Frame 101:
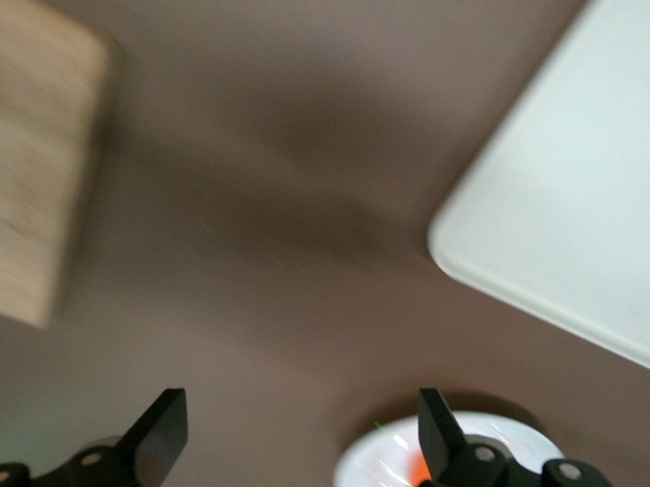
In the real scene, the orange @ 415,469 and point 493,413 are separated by 10.5 centimeters, point to point.
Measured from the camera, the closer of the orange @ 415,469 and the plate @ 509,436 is the plate.
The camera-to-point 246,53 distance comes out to 23.3 centimeters.
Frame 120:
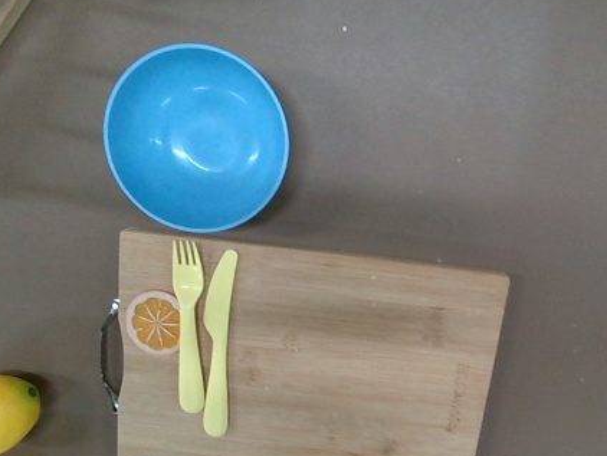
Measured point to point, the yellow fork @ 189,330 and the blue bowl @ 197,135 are 16.2 centimeters apart.
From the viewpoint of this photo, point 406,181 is 46.0 centimeters away.
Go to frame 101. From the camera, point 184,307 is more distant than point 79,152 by 7.9 centimeters.
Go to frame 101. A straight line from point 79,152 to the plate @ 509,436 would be 41.7 centimeters long.
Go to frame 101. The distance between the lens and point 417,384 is 36.8 centimeters.
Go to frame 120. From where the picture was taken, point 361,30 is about 44.2 centimeters away.
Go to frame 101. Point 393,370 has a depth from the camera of 36.1 centimeters.
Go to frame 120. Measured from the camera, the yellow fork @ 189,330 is 48.2 centimeters away.
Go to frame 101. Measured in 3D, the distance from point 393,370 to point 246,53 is 28.4 centimeters.
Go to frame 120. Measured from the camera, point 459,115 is 44.6 centimeters away.
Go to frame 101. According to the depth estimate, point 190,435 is 41.4 centimeters from the camera.
